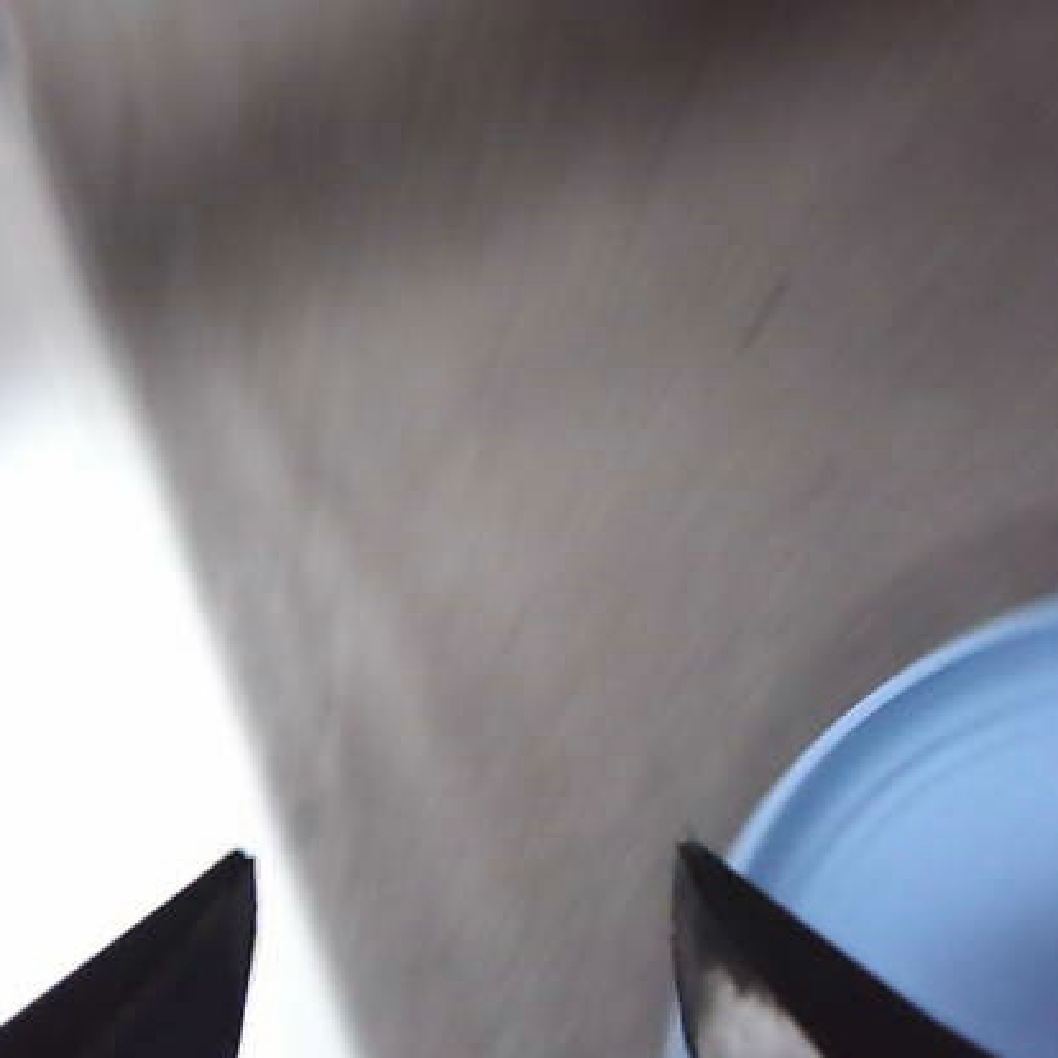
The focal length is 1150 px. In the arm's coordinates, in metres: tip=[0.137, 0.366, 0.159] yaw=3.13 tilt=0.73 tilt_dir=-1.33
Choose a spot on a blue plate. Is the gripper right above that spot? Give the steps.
Blue plate: pixel (1056, 844)
Going straight down, the gripper lands at: (596, 944)
Gap right in the image ≈ 0.091 m
Gap up in the image ≈ 0.019 m
Image right, in the arm's axes = (cos(yaw), sin(yaw)) = (cos(3.13), sin(3.13)) = (-1.000, 0.012)
Image up, in the arm's axes = (-sin(yaw), cos(yaw)) = (-0.012, -1.000)
Move = gap right · image right + gap up · image up = 0.091 · (-1.000, 0.012) + 0.019 · (-0.012, -1.000) = (-0.091, -0.018) m
Target = tip + move = (0.137, 0.366) + (-0.091, -0.018) = (0.046, 0.348) m
Distance to move = √((-0.091)² + (-0.018)²) = 0.093 m
Lined up (within 0.02 m)? 0.093 ≥ 0.02, so no
